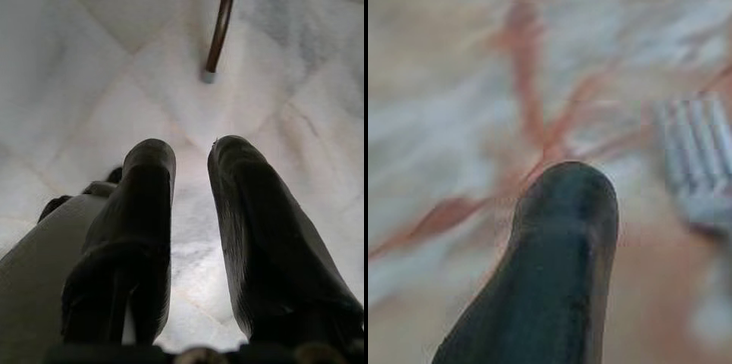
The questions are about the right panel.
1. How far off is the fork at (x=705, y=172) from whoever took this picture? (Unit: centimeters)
19.7 cm
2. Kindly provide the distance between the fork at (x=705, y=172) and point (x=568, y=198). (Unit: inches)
4.5 in
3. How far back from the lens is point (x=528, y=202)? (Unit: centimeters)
10.1 cm
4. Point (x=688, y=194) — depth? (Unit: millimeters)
191 mm
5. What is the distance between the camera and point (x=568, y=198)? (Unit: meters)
0.094 m
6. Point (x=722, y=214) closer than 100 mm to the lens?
No
